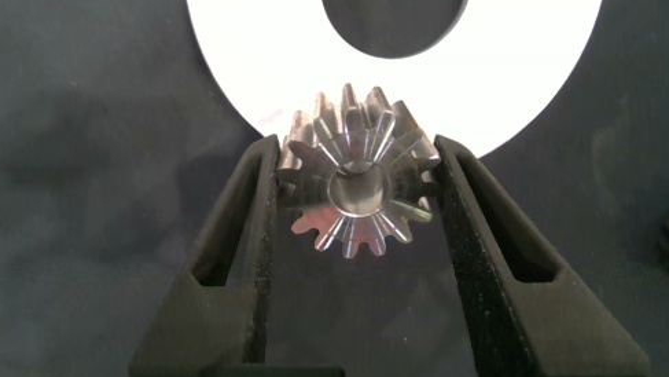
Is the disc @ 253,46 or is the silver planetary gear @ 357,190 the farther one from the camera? disc
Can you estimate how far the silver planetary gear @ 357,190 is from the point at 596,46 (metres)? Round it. 0.11
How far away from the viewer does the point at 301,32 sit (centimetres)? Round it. 15
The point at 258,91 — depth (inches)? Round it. 6
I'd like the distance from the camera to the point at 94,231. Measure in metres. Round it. 0.18
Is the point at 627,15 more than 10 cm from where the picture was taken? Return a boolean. true
